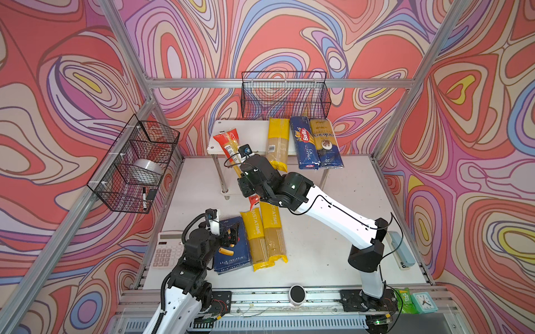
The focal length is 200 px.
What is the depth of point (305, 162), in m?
0.684
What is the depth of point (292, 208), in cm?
49.6
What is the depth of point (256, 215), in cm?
95.2
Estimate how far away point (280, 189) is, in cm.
48.3
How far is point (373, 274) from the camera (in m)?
0.546
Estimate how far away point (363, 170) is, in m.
1.183
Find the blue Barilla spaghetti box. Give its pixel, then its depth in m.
(308, 158), 0.691 m
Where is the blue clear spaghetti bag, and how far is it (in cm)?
(330, 157), 70.6 cm
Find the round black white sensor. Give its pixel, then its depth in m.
(297, 293), 0.724 m
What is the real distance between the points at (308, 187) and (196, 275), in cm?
39.1
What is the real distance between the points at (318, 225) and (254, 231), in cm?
46.5
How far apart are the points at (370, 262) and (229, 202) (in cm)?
72.2
